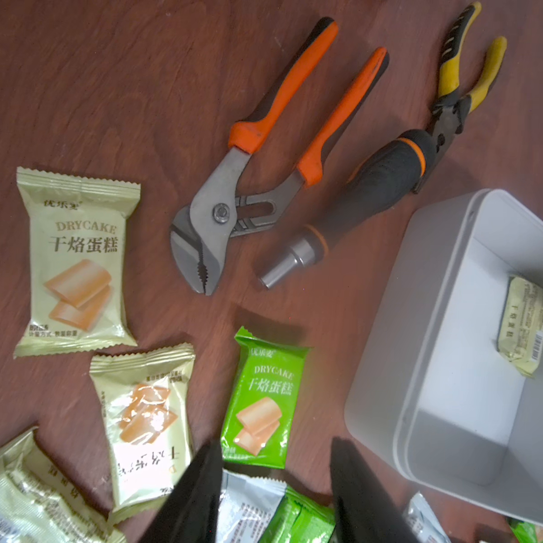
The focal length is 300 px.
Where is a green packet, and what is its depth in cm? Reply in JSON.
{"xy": [259, 415], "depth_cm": 18.5}
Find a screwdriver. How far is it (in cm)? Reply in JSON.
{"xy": [392, 170], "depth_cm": 20.1}
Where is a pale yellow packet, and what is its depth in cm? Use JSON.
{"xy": [78, 210], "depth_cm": 15.3}
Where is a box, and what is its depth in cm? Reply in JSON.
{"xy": [483, 432], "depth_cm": 26.9}
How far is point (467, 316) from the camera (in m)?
0.266
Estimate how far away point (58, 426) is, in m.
0.162
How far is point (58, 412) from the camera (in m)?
0.162
